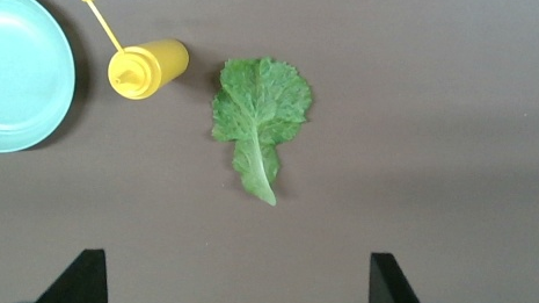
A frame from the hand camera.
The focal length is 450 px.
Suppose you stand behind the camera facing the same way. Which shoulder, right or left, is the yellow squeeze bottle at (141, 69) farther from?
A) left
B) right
B
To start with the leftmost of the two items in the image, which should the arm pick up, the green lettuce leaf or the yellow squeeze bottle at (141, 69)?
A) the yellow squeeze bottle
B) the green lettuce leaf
A
